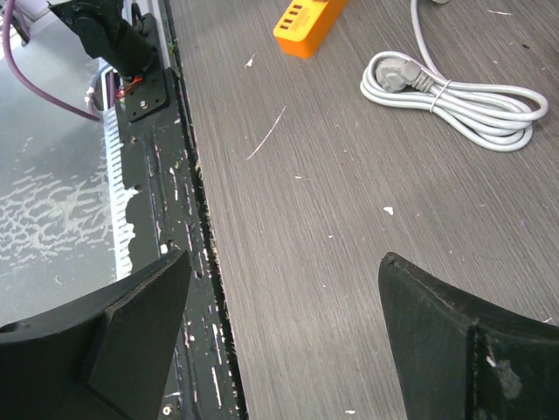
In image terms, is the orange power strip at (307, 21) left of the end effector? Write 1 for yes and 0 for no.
0
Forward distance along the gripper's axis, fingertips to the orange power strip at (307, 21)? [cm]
37.6 cm
